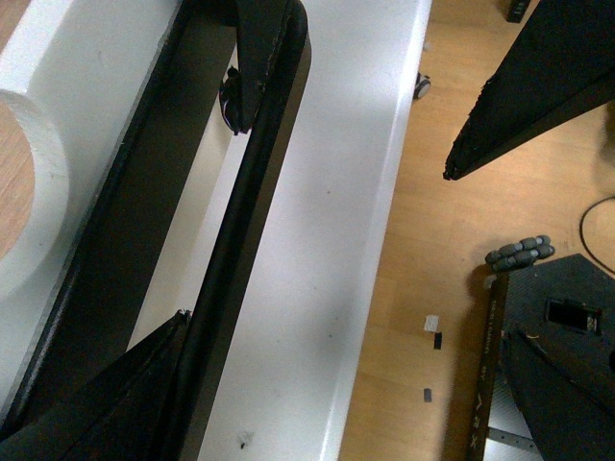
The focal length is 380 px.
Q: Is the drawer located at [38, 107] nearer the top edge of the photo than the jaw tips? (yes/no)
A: yes
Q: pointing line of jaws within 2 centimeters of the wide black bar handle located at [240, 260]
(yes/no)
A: no
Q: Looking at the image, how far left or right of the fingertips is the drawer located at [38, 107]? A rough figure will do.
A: left 0.06 meters
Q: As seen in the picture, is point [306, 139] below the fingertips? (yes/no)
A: no
